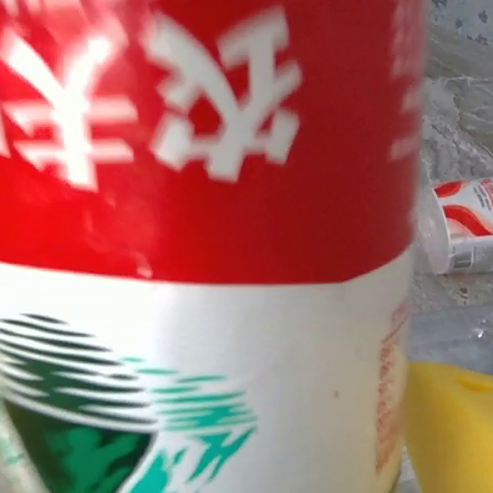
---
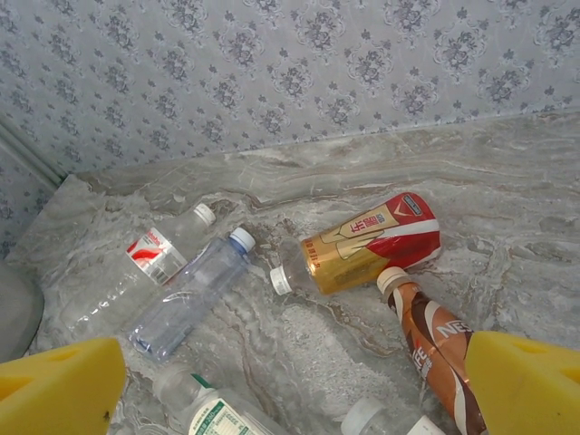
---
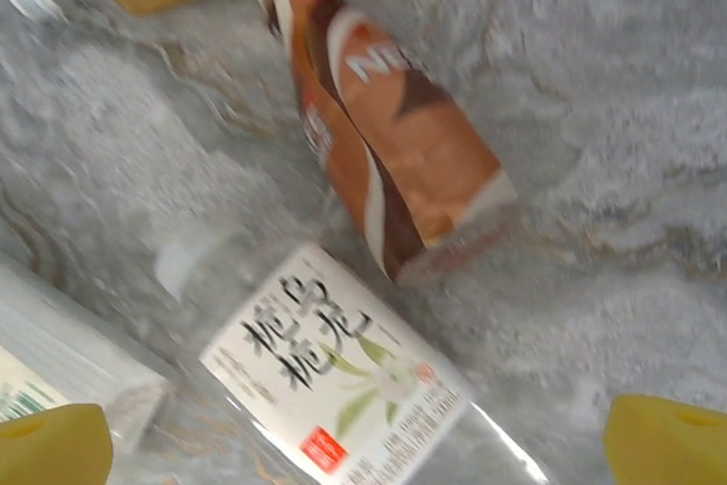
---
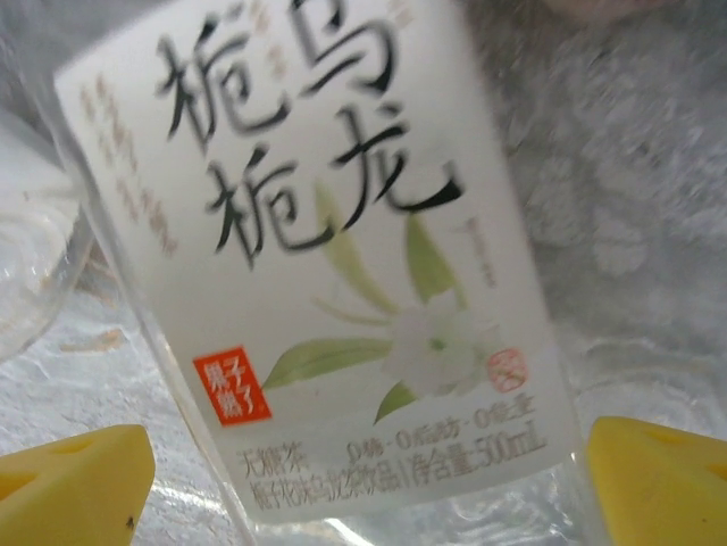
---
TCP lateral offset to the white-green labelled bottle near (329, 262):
Left by 0.6cm.
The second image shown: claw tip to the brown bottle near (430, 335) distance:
23.7cm.
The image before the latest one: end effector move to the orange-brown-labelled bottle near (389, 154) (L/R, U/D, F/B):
Right by 1.2cm, up by 2.3cm, forward by 9.6cm.
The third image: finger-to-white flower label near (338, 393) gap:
8.0cm.
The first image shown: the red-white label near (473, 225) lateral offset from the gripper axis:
Right by 19.1cm.
